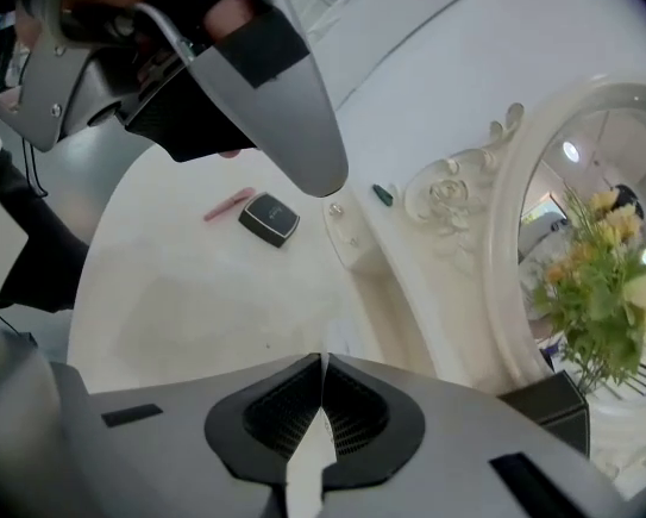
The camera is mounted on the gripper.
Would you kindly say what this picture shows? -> It shows a gripper's view of a pale vanity table with a few small items on it, beside an ornate mirror and a bunch of flowers.
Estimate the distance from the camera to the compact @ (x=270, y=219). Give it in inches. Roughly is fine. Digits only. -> 8
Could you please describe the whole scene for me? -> A gripper with grey and black jaws is held over a cream-coloured vanity table, with another grey and black device visible at the top left. On the table are a small dark case with a light trim and a slim pink stick-shaped item. To the right is an ornate white-framed mirror, with yellow and orange flowers and green leaves in front of it or reflected in it.
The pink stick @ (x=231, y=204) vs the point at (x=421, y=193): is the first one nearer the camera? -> Yes
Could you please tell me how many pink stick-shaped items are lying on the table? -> Just one.
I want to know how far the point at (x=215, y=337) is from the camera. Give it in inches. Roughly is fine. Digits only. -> 5
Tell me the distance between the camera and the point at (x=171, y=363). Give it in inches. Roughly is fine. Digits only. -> 4
